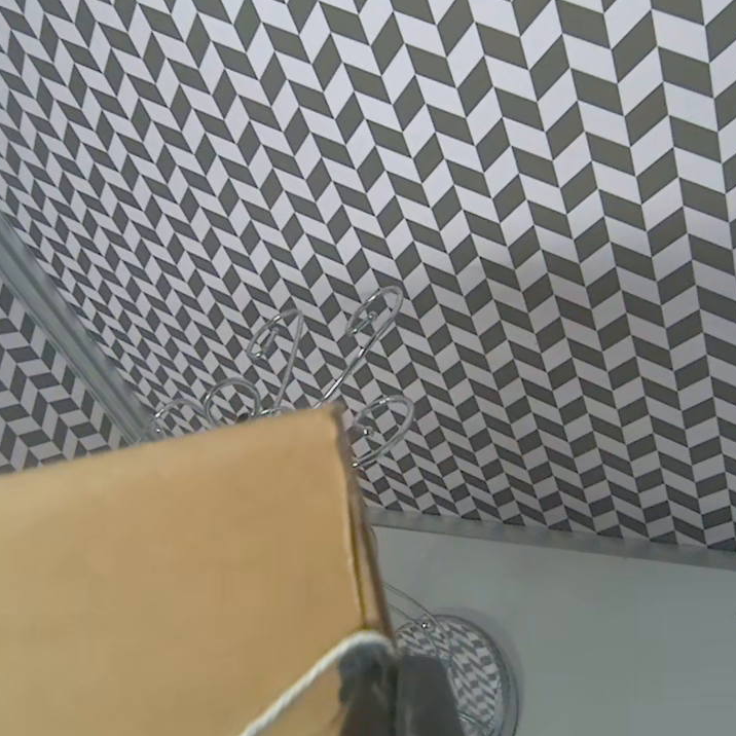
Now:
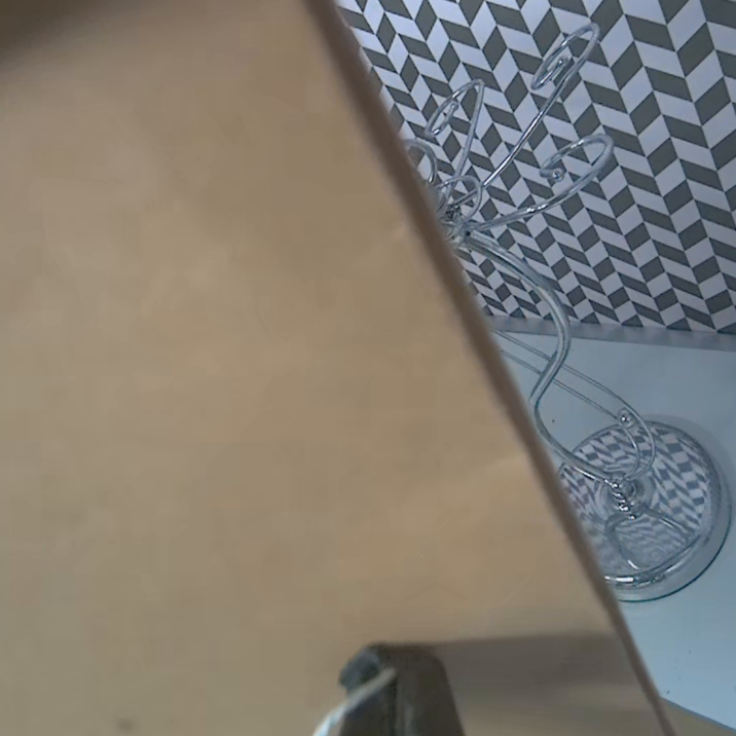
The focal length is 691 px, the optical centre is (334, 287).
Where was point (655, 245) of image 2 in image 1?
[449, 446]
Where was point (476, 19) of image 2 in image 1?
[299, 244]
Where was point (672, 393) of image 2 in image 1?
[468, 584]
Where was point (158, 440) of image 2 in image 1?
out of view
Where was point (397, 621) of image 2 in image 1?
out of view
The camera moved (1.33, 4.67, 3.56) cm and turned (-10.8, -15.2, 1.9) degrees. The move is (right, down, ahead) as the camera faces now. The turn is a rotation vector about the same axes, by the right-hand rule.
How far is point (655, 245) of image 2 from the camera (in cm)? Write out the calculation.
Same point in image 1: (449, 446)
Lens distortion: small, but non-square pixels can throw off triangulation
Depth: about 59.3 cm
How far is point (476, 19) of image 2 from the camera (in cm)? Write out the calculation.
Same point in image 1: (299, 244)
Lens distortion: small, but non-square pixels can throw off triangulation
Depth: about 53.7 cm
